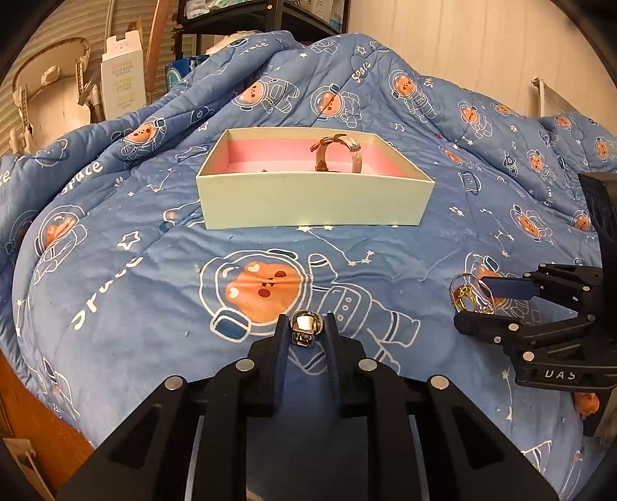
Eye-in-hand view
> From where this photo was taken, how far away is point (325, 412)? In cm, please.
9.0 centimeters
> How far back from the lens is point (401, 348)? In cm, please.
11.7 centimeters
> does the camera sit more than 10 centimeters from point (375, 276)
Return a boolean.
true
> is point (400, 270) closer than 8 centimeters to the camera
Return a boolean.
false
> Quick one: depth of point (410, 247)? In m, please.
0.185 meters
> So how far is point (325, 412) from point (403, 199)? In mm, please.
175 millimeters
